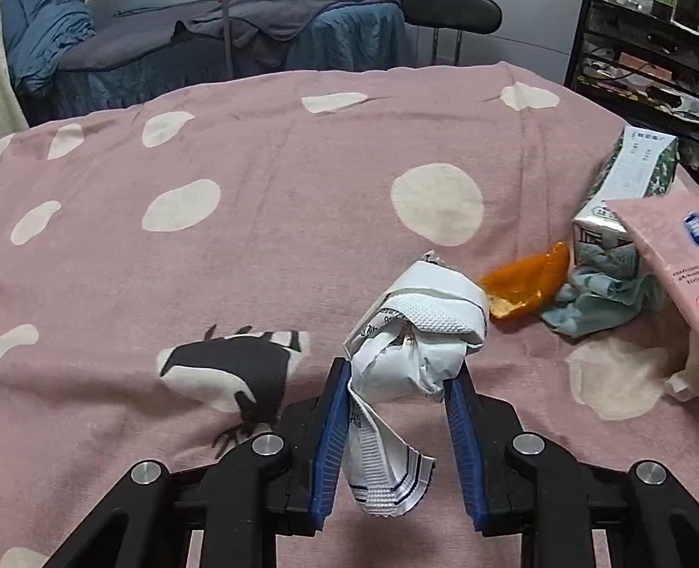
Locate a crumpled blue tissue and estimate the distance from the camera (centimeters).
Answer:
[598, 301], 20.4 centimeters

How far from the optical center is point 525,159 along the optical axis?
29.4 cm

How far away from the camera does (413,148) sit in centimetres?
31.1

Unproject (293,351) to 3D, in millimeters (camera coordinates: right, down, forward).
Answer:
(-24, 28, 168)

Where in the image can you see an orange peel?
[524,284]

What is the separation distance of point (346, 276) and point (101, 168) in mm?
335

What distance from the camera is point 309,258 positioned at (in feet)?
0.79

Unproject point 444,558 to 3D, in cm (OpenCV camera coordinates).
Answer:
(3.0, 9.7, 11.8)

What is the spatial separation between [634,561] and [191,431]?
6.48 inches

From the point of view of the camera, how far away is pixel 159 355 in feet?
0.55

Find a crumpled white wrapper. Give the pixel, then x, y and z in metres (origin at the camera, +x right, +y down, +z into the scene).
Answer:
[414,344], at (0.017, 0.016, 0.106)

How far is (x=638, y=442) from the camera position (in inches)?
5.39

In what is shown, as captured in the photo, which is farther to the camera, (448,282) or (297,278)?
(297,278)

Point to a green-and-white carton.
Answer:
(625, 190)

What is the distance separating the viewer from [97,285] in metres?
0.25

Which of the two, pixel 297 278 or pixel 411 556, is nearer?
pixel 411 556

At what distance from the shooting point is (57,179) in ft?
1.27

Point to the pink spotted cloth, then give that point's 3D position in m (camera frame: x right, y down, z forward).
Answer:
[198,284], at (-0.091, 0.001, 0.235)

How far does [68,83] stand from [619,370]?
5.779ft

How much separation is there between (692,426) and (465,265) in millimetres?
175

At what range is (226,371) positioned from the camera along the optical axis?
16.0 centimetres

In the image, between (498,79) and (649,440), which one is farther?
(498,79)
